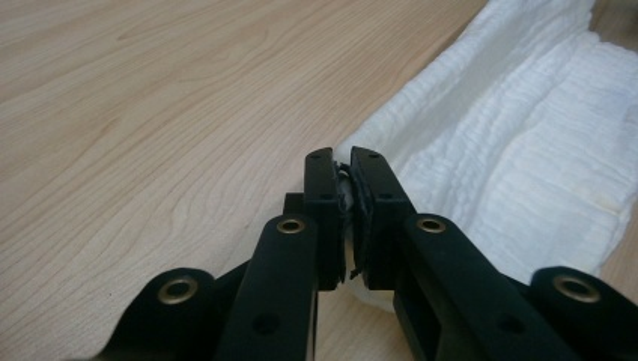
What is the depth value of the surface at (420, 23)? 26.2 centimeters
What's the distance from my viewpoint to the surface at (552, 133)? 20.6 centimeters
How far off is the surface at (246, 251) from whoever took this picture? 15.6 centimeters
Is the surface at (233, 220) nearer the camera than the surface at (291, 274), or is it the reverse? the surface at (291, 274)
Estimate the camera's range to the surface at (554, 26). 24.0 centimeters
the camera and the surface at (486, 200) more than 8 centimeters apart? Write 1 for yes and 0 for no. 1
